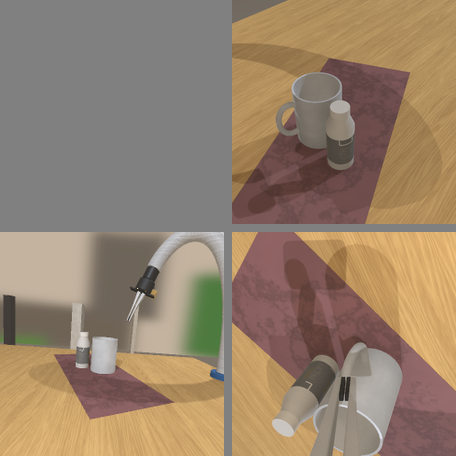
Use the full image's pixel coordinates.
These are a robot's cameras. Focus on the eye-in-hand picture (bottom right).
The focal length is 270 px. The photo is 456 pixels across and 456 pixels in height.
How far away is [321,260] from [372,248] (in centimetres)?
6.6

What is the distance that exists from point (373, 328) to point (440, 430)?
18.9 cm

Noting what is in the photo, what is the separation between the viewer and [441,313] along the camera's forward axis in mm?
299

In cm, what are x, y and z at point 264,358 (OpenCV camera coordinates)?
(-13.7, 2.4, 46.0)

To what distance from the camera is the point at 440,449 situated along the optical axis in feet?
1.37

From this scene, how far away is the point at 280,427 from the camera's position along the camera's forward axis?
32.3 centimetres

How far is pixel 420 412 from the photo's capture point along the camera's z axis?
0.39 m

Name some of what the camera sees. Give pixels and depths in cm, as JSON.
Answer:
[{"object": "mug", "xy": [370, 395], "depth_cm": 29.5}, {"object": "bottle", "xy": [306, 395], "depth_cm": 33.8}]

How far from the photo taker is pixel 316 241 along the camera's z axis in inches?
12.15

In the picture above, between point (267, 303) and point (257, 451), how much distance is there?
1.405 feet

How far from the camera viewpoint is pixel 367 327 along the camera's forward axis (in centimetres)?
34.6

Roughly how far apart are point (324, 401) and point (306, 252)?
0.18 meters

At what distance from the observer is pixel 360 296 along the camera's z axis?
1.069 feet

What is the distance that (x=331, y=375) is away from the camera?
0.38 m

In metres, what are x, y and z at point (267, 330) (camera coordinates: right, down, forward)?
(-0.120, -0.022, 0.419)
